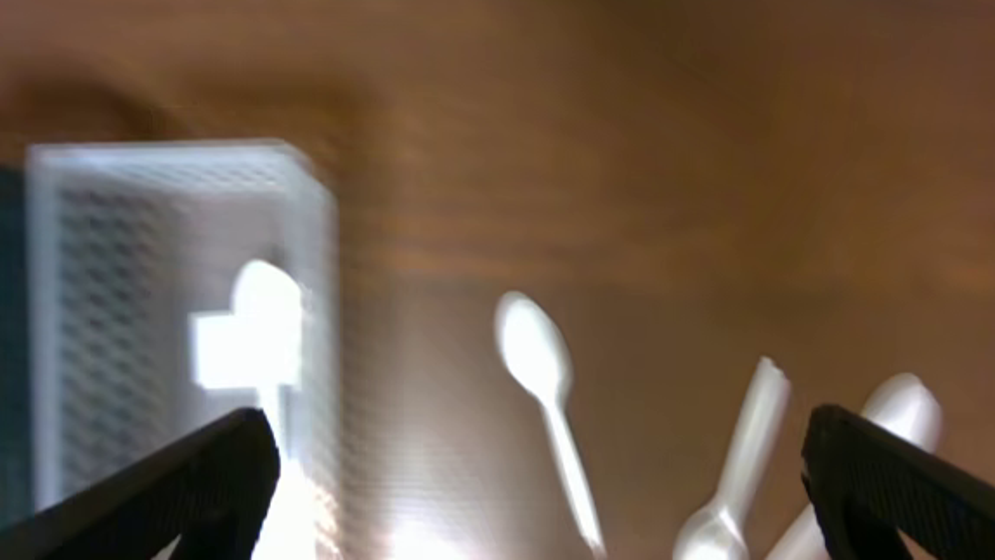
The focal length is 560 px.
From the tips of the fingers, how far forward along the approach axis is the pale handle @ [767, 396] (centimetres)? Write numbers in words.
Twenty-three centimetres
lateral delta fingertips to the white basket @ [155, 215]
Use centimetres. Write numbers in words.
Twenty-three centimetres left
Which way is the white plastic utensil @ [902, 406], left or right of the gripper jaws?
Right
